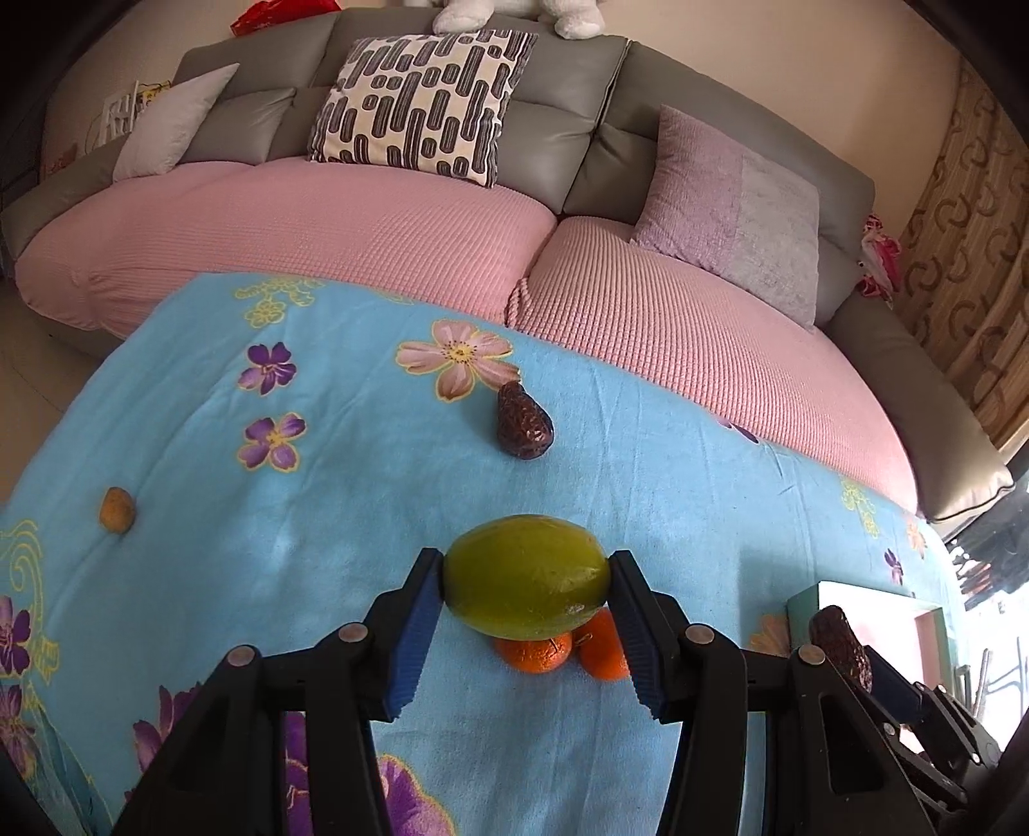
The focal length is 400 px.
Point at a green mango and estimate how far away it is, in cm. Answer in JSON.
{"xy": [527, 576], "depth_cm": 10.0}
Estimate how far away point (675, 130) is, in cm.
54.3
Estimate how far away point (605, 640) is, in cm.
15.8
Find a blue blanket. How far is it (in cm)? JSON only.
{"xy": [294, 433], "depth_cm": 20.2}
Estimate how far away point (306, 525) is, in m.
0.174
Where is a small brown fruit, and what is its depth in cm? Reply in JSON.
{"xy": [523, 425], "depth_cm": 22.4}
